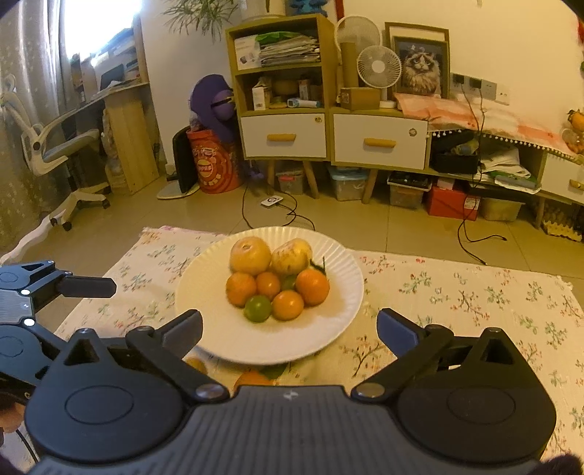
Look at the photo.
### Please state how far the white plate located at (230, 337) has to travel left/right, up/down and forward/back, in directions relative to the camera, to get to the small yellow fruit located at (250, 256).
right by 0.014 meters, up by 0.081 meters and forward by 0.061 meters

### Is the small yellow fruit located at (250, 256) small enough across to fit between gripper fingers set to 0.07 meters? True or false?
true

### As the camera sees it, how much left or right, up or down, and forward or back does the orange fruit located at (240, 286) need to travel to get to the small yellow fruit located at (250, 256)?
right by 0.009 meters, up by 0.033 meters and forward by 0.020 meters

